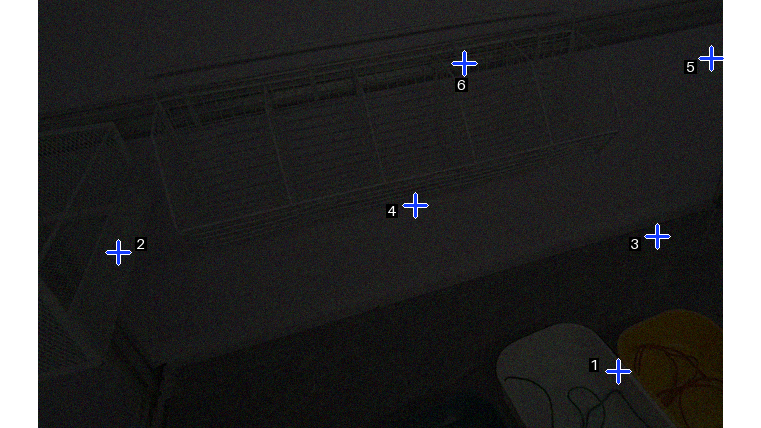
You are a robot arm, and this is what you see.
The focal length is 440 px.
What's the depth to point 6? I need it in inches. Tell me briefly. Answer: Somewhere near 25.6 inches.
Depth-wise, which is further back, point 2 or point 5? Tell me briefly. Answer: Point 5.
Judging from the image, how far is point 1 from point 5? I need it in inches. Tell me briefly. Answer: roughly 22.4 inches
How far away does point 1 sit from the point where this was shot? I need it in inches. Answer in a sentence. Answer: It's about 21.5 inches away.
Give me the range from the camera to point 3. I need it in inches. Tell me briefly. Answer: Approximately 32.4 inches.
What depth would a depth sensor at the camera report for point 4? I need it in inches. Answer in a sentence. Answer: That's 30.4 inches.
